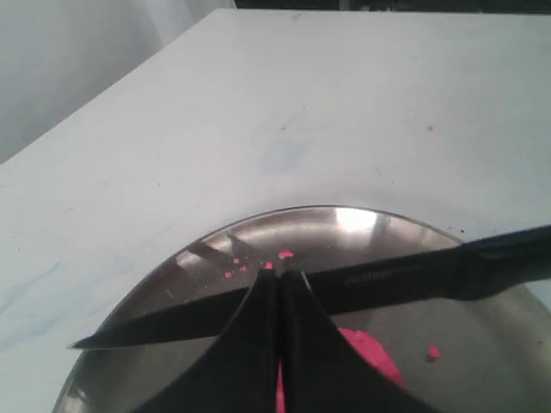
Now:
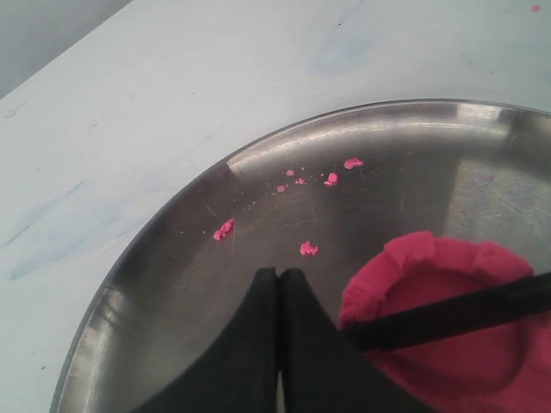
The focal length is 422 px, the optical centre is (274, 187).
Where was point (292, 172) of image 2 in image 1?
[237, 260]
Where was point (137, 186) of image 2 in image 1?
[107, 268]
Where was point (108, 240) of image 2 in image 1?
[80, 318]
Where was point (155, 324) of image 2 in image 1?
[120, 393]
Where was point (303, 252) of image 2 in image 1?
hidden
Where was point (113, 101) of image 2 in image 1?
[88, 188]
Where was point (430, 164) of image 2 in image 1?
[342, 257]
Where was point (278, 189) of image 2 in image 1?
[226, 275]
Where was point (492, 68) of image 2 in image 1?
[393, 177]
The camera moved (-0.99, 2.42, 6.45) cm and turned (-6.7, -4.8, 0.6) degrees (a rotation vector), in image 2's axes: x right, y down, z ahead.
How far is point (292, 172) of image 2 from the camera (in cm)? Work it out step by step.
Same point in image 1: (237, 260)
Lens distortion: small
Without the rotation = (237, 260) rotated by (6.7, 4.8, -0.6) degrees = (273, 210)
Shift in y = 210 - 172 = 38 px
Pixels from centre = 210 - 187 = 23 px
Depth = (focal length * move down - pixels from centre * move ahead) / shift = (422 * 2.42 - 23 * 6.45) / 38 = (1021.24 - 148.35) / 38 = 872.89 / 38 = 23.0 cm
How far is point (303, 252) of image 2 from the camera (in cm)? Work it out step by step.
Same point in image 1: hidden, so can't triangulate
Depth by eye ~ 20.0 cm
